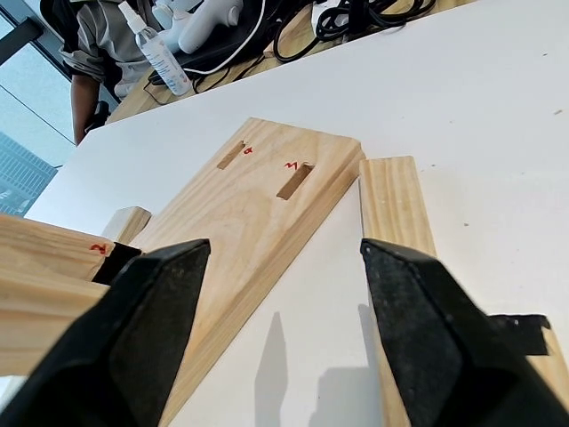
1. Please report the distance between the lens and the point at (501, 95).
The depth is 199 mm.
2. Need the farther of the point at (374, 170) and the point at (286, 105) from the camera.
The point at (286, 105) is the farther one.
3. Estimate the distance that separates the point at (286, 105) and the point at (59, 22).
Around 1087 mm, point to point.
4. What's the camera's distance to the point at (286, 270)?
That's 189 mm.
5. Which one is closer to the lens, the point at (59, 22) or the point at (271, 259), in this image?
Pretty sure it's the point at (271, 259).
